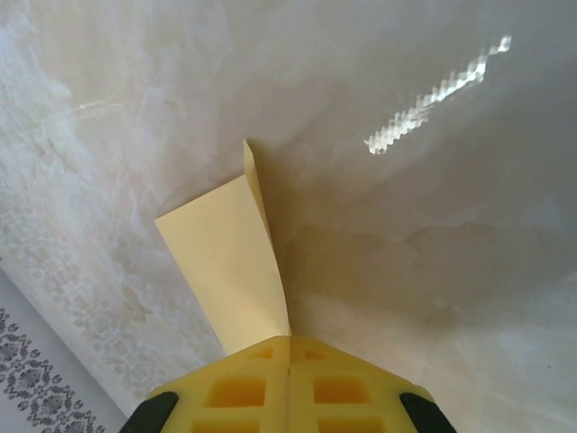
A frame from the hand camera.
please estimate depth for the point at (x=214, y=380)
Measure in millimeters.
About 69 mm
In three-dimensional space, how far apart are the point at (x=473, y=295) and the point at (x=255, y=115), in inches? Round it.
About 3 in
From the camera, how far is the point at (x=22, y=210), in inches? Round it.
About 11 in
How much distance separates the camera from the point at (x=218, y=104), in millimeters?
About 96 mm
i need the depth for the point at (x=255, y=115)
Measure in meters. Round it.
About 0.09 m
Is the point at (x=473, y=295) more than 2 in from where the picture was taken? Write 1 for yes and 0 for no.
1
